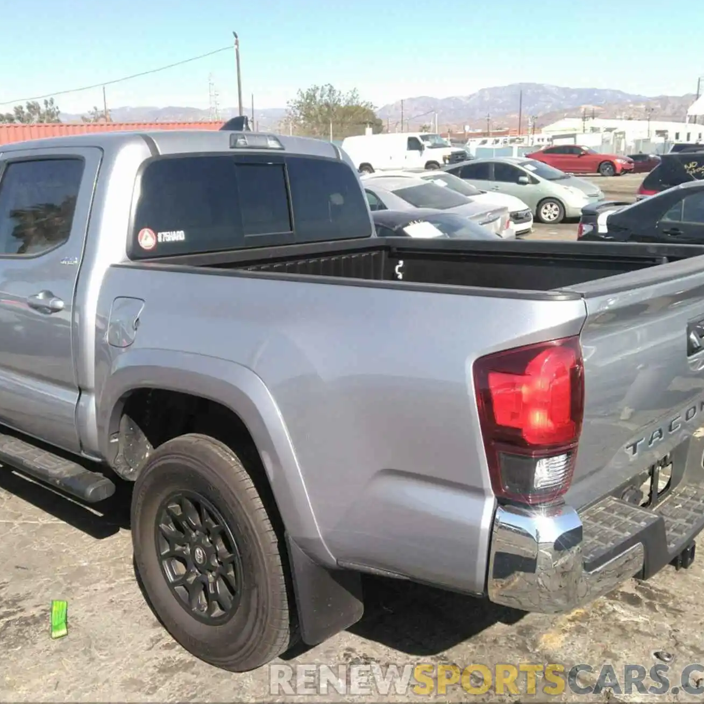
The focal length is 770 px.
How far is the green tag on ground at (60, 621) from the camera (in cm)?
332.2
